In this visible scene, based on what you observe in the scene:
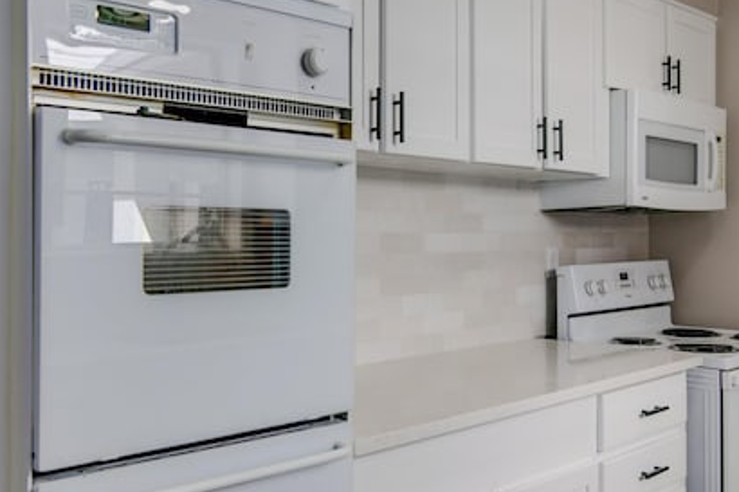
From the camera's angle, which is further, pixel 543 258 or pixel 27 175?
pixel 543 258

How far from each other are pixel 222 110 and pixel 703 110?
2492 mm

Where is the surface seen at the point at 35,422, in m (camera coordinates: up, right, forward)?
(-0.24, -0.46, 1.14)

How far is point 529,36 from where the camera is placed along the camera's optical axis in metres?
2.59

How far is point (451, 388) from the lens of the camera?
216 centimetres

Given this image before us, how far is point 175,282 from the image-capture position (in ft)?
4.23

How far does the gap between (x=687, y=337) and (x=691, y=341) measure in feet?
0.45

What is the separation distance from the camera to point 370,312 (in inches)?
98.7

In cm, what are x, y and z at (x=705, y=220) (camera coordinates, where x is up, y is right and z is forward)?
(11, 145, 360)

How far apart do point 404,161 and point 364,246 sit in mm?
288

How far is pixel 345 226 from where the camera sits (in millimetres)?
1537

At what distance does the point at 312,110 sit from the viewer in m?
1.51

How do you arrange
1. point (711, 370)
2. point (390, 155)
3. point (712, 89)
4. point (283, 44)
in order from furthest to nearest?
point (712, 89) > point (711, 370) > point (390, 155) > point (283, 44)

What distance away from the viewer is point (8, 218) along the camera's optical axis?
114 centimetres

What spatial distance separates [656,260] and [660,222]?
187mm

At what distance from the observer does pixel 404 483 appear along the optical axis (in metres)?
1.76

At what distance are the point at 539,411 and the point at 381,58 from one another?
98cm

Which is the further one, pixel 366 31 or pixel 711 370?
pixel 711 370

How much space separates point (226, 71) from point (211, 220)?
0.25 m

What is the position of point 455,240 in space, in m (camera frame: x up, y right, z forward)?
(0.02, 0.29, 2.80)

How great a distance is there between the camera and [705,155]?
3302 mm

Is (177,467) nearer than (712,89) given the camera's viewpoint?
Yes

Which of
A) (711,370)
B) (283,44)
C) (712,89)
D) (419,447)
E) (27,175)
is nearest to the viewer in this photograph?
(27,175)
